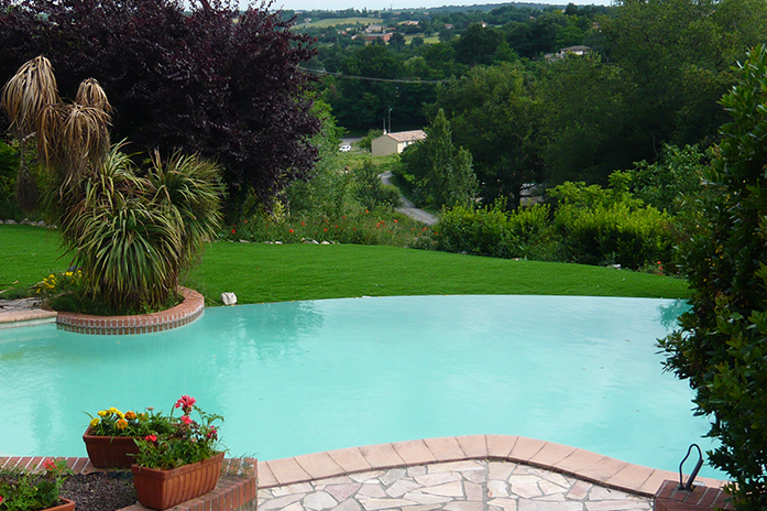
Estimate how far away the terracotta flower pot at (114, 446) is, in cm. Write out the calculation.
Endpoints: (85, 448), (138, 448)
Real span ≈ 29.5 cm
Span in pixels = 138 - 85 = 53 px
Focal length ≈ 730 px
Distance from the camera = focal length · real span / span in pixels = 730 · 29.5 / 53 = 406.3 cm
